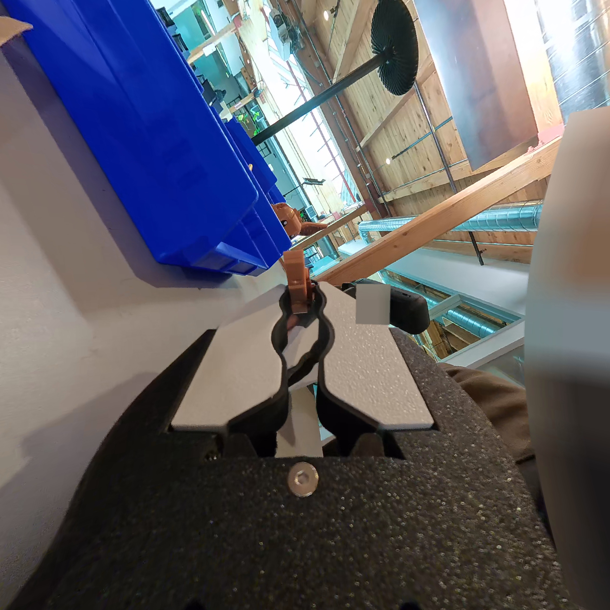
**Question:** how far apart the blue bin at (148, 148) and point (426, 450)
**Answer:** About 26.0 centimetres.

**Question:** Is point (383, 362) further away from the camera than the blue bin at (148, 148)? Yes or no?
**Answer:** no

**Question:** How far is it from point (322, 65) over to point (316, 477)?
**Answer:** Approximately 662.6 centimetres.

